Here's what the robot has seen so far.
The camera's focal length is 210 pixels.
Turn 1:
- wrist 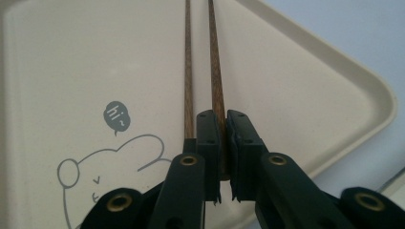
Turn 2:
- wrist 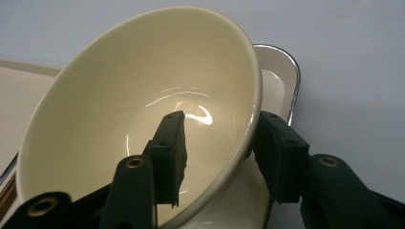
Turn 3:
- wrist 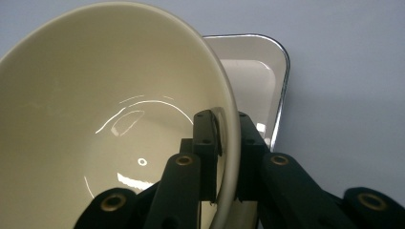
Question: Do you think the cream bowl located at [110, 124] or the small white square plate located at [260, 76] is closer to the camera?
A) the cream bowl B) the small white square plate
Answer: B)

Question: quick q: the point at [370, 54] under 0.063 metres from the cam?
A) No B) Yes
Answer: A)

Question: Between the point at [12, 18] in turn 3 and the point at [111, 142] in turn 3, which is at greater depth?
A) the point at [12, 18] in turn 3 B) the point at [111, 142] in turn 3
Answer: A)

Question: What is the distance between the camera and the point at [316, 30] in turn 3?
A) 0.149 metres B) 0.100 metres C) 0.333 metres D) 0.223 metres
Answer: A)

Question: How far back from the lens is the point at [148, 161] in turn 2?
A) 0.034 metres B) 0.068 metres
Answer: B)

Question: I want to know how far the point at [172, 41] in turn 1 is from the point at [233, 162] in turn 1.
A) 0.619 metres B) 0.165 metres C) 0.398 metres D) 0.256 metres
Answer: B)

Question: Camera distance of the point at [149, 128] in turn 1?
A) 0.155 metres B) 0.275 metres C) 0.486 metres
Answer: A)

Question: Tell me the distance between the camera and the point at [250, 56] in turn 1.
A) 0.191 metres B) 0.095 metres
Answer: A)

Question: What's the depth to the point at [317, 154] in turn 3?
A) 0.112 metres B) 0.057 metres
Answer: A)

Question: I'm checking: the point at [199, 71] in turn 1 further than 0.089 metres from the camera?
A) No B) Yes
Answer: B)

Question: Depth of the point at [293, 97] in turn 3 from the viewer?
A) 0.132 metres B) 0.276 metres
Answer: A)

